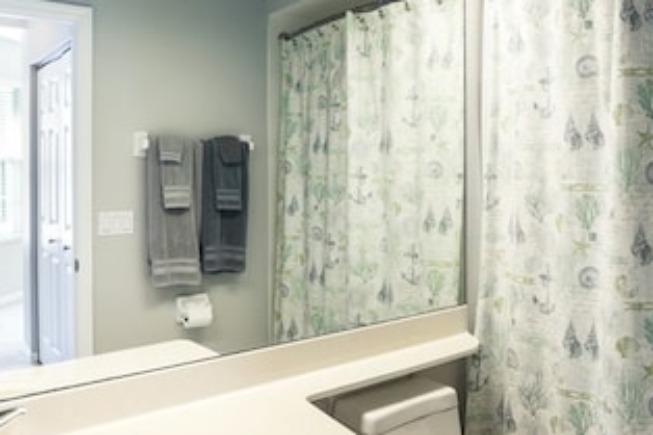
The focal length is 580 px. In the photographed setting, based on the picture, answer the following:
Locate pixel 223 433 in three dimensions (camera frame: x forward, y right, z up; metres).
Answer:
(1.48, -0.24, -0.52)

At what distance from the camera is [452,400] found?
1.97m

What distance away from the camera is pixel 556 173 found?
1.90 m

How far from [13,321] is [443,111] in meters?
1.57

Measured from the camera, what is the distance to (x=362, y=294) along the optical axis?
7.05 ft

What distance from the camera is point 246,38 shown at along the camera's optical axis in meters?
1.81

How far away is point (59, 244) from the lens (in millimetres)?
1564

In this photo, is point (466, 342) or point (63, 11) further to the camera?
point (466, 342)

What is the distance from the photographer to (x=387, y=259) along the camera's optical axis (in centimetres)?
224

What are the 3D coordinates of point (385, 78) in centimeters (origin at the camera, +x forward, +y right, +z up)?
(223, 24, 55)

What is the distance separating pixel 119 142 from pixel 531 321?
1.46 meters

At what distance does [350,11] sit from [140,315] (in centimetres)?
131

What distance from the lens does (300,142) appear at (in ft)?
6.53

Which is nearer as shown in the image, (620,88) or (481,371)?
(620,88)

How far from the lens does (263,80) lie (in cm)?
185

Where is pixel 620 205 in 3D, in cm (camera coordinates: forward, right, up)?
(168, 89, 4)

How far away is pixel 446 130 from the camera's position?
2244mm

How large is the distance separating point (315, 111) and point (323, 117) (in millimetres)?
45

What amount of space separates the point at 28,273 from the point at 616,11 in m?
1.78

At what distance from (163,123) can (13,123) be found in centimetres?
36

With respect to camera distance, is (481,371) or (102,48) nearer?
(102,48)
